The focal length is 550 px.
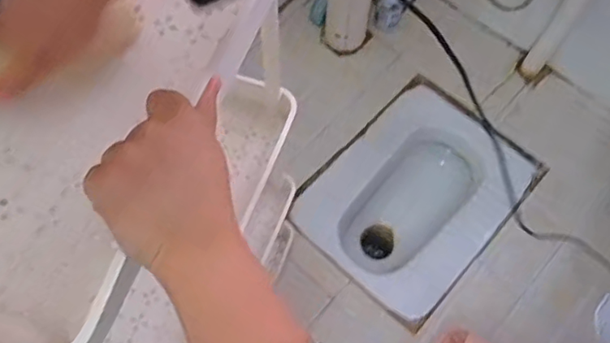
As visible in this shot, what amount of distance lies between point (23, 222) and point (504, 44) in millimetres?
1312

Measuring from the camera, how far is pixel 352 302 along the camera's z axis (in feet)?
3.987

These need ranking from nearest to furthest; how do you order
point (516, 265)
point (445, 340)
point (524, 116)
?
point (445, 340) → point (516, 265) → point (524, 116)

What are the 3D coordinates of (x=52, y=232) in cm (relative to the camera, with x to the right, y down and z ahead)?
(-16.9, 4.1, 36.6)

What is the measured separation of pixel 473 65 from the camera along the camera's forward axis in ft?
4.686

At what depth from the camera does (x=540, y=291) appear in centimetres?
125.0

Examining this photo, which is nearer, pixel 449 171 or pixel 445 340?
pixel 445 340

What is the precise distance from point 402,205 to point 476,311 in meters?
0.324

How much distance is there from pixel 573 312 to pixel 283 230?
2.210 ft

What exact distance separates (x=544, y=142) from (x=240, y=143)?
3.205 ft

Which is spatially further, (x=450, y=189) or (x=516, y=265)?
(x=450, y=189)

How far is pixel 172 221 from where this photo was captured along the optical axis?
0.290 meters

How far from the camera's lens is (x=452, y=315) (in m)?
1.217

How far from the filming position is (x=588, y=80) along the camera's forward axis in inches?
53.78

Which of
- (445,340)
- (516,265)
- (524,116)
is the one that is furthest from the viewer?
(524,116)

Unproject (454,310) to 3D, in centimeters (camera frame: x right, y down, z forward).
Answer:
(32.9, 30.4, 121.8)

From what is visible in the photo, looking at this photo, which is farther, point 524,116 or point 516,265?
point 524,116

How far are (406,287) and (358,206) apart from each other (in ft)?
0.862

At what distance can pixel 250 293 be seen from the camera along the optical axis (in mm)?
282

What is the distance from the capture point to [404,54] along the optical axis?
1451 millimetres

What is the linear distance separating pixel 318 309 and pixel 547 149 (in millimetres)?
708

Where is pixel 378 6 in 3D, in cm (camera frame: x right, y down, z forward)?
(19.1, -43.2, 142.1)

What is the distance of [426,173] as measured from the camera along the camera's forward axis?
1.439 metres
